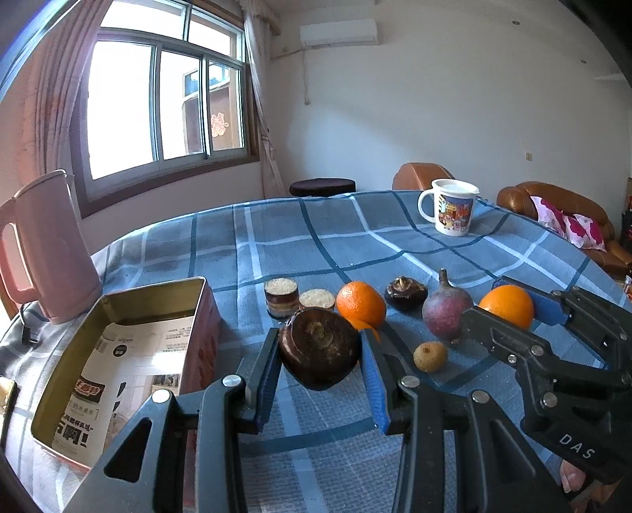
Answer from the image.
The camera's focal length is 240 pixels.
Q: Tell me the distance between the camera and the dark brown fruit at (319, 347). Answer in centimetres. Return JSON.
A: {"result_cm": 10.3}
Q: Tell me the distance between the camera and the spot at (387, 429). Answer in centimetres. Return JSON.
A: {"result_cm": 6.4}
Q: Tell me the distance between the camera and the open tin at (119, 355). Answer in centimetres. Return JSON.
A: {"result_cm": 17.8}
